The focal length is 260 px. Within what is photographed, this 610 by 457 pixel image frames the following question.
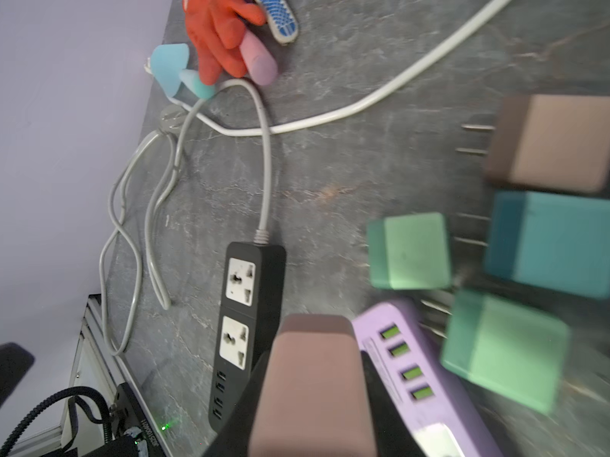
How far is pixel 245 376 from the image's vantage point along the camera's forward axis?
0.219m

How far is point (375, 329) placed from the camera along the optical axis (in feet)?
0.513

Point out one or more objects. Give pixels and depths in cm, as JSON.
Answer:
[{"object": "brownish plug", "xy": [314, 399], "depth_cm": 6.0}]

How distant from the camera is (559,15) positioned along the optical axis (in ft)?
0.445

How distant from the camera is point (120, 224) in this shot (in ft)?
1.397

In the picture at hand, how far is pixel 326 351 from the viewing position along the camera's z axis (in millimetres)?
74

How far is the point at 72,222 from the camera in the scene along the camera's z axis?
49.2cm

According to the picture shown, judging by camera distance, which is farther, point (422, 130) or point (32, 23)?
point (32, 23)

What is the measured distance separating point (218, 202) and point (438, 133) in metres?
0.241

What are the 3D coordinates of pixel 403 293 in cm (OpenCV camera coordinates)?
(6.8, 4.2, 17.7)

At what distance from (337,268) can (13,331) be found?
644 millimetres

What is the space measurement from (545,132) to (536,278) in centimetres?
6.5

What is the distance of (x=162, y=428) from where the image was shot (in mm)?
348

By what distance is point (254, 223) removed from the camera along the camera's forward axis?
271 mm

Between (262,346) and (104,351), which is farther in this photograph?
(104,351)

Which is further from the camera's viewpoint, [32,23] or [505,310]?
[32,23]

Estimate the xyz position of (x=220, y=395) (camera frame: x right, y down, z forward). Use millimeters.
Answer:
(-75, 140, 236)

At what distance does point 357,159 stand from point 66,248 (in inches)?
22.86
